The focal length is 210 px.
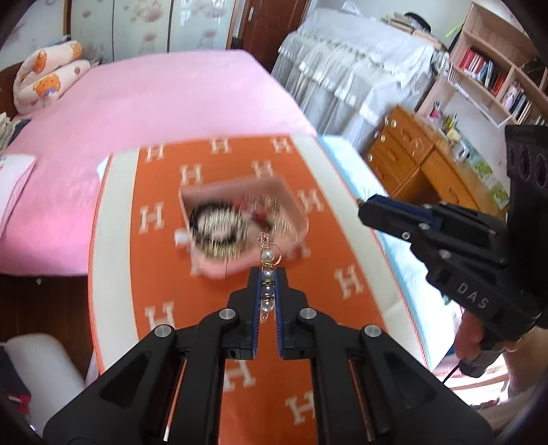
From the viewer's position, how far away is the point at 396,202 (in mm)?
136

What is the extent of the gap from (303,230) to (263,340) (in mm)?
179

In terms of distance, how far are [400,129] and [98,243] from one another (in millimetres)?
1353

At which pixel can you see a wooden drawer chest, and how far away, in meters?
[407, 154], 0.957 meters

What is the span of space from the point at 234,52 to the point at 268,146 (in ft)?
5.380

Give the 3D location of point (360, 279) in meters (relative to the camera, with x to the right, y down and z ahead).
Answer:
(0.163, 0.113, 0.338)

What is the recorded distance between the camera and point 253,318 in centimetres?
8.1

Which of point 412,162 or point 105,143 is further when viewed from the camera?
point 412,162

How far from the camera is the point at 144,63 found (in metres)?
1.090

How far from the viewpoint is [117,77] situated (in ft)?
3.000

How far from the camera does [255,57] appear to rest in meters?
2.598

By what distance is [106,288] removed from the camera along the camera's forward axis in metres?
0.232

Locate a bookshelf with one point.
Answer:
(493, 75)

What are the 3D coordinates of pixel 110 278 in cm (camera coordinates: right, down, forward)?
(-23.9, 9.5, 24.3)

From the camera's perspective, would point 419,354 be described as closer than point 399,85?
Yes

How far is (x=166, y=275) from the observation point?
27.3 centimetres

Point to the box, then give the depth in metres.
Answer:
(294, 208), 0.352 metres

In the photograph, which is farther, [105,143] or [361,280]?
[105,143]

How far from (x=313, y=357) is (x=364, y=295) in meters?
0.312

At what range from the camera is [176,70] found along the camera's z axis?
1.030m
